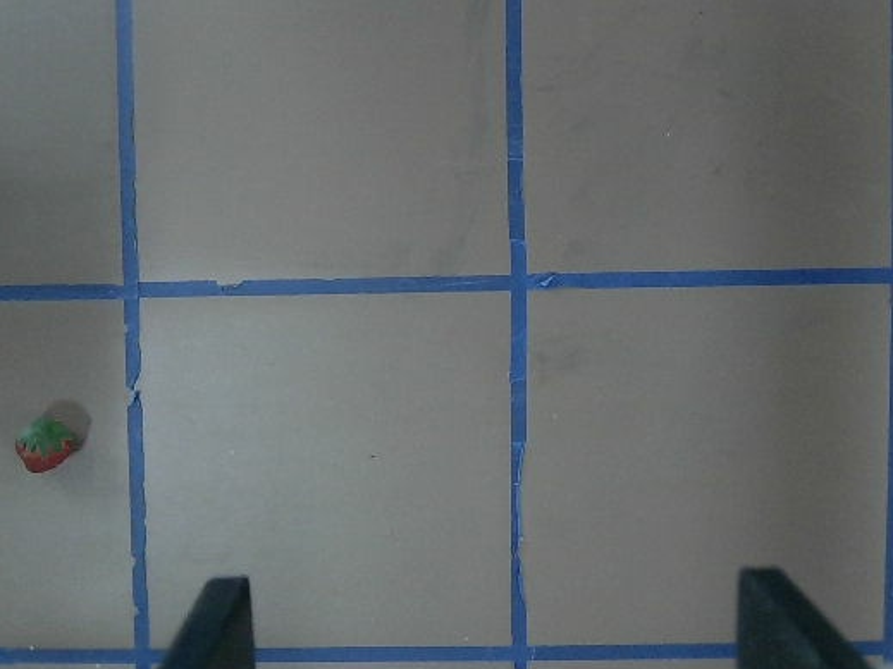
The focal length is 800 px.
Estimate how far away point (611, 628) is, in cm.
51.2
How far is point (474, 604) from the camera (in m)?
0.512
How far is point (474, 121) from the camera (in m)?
0.497
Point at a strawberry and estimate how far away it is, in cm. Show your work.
Location: (45, 446)
Edge pixels: (32, 425), (60, 462)
Span in the image = √((60 − 32)² + (462 − 425)²) = 46 px
Actual span ≈ 2.8 cm
Depth = focal length × actual span / span in the image = 800 × 2.8 / 46 = 48.7 cm
